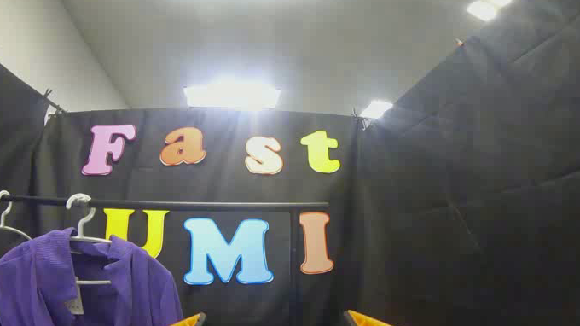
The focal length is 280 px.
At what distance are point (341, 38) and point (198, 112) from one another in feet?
6.153

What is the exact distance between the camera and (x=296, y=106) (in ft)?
11.843

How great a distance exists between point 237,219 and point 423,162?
2.613 feet

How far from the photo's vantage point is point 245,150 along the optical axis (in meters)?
1.327

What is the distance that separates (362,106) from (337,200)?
2705 millimetres

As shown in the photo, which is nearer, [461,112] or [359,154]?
[461,112]

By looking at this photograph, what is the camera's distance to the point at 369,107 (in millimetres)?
3631

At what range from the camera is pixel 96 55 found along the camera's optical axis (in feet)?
7.626

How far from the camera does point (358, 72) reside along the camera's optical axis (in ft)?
9.745

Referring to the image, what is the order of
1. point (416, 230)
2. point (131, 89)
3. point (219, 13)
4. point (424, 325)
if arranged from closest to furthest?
point (424, 325) < point (416, 230) < point (219, 13) < point (131, 89)

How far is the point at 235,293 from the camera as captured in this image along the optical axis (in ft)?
3.063

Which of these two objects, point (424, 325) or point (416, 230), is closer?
point (424, 325)

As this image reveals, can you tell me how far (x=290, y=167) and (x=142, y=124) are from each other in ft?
2.714

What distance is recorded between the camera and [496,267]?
52.7 cm

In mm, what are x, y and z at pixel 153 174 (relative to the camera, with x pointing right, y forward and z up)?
(-642, 1168, -48)

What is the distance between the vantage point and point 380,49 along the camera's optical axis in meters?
2.605

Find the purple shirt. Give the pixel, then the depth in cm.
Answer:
[71, 305], 32.0 cm

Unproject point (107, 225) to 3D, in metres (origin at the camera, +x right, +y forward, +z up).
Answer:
(-0.820, 0.993, -0.297)
